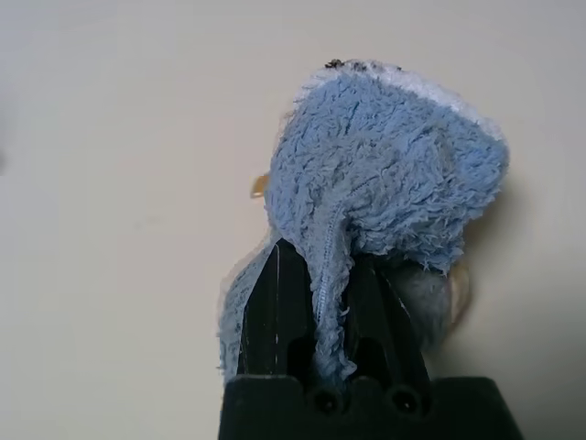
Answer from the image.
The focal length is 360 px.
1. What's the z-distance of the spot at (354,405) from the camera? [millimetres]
60
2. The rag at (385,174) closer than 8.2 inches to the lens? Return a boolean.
true
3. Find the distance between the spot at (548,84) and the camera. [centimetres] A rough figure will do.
15
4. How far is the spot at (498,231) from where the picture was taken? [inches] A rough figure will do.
5
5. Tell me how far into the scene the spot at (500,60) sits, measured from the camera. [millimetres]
169
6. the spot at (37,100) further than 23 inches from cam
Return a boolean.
false
